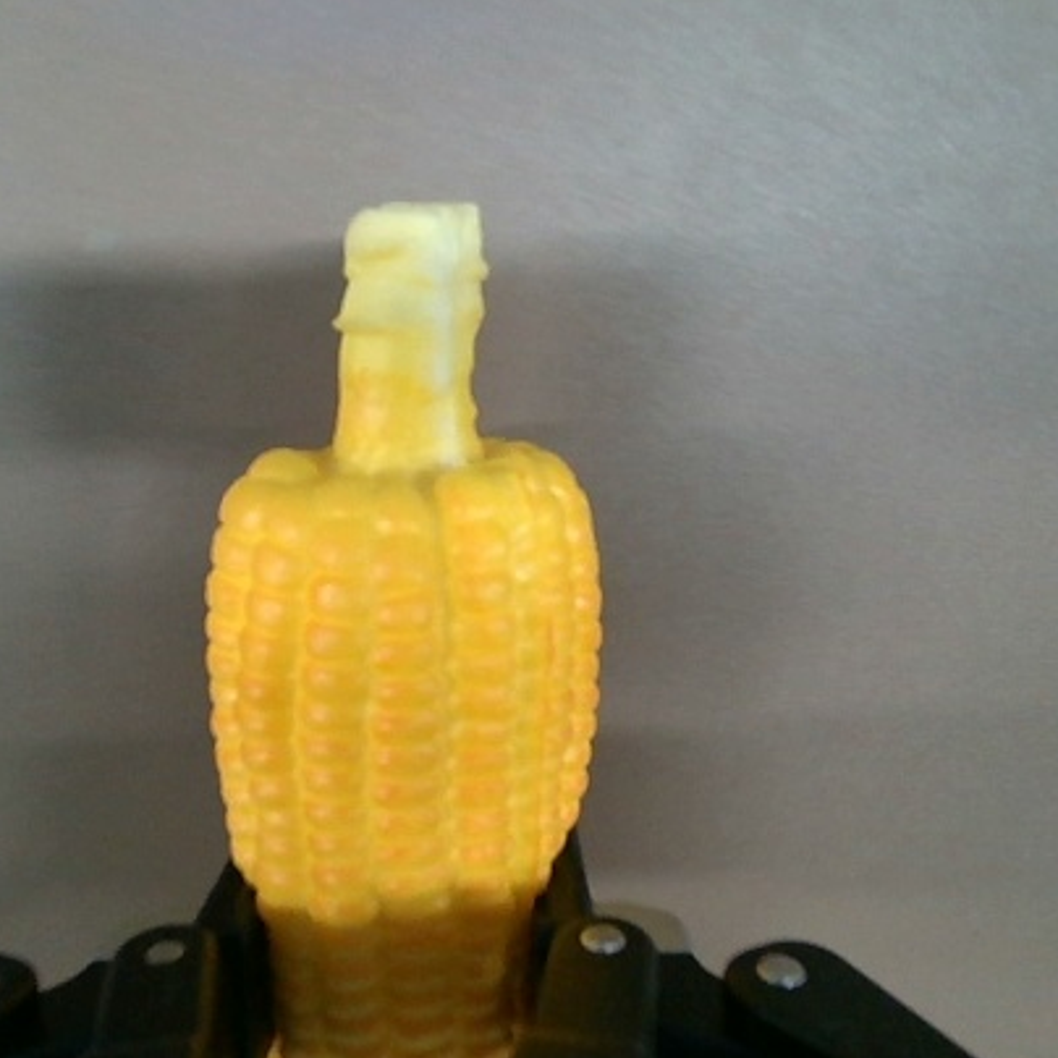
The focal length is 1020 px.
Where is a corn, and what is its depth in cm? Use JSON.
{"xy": [401, 585], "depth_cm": 11.4}
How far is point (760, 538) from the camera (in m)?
0.173
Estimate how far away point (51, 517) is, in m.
0.175
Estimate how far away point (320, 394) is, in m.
0.169
